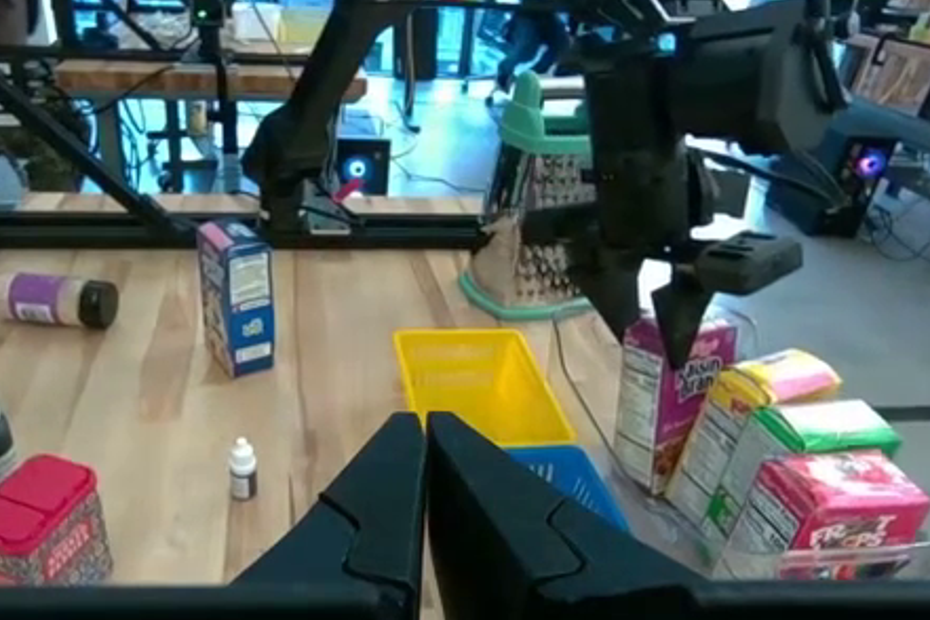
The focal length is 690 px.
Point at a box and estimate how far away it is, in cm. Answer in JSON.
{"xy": [233, 252], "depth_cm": 55.7}
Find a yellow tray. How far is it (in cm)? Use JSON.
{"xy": [471, 374], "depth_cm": 60.5}
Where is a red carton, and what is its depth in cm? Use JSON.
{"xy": [34, 534], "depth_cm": 35.6}
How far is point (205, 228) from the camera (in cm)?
58.9
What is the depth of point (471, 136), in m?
3.830
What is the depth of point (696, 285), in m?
0.415
